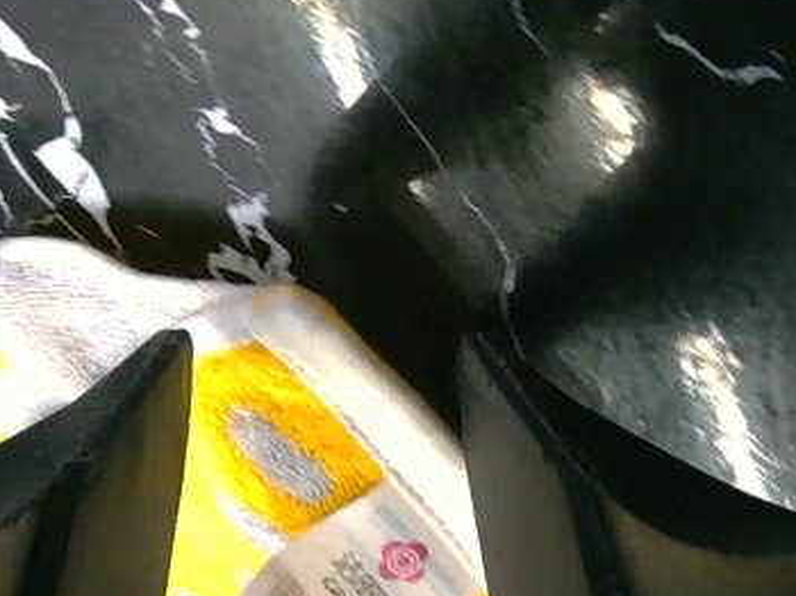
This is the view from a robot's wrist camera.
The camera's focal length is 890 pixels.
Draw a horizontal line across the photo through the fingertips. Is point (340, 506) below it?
yes
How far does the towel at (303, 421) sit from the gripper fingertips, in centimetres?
1.5
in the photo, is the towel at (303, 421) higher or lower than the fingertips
lower
